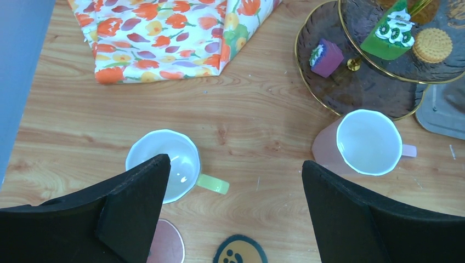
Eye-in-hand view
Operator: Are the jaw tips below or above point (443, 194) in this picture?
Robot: above
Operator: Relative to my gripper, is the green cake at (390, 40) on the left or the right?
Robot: right
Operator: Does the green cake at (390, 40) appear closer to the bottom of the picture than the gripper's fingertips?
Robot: no
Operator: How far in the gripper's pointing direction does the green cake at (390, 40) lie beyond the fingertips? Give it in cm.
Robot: 18.1 centimetres
